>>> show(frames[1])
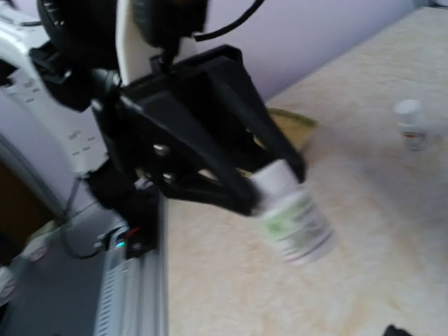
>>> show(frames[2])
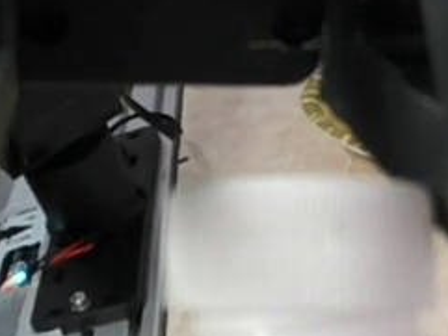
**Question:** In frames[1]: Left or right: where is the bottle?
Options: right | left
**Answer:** right

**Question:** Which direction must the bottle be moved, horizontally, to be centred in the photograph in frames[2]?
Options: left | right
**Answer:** left

